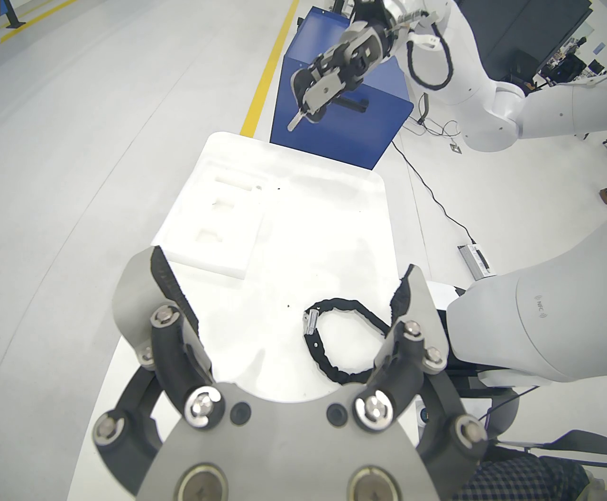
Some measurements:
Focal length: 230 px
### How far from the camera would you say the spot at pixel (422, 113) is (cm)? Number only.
250.3

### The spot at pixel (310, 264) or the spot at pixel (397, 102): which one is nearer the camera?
spot at pixel (310, 264)

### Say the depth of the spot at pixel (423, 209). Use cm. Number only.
173.7

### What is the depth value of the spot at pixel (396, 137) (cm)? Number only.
213.0

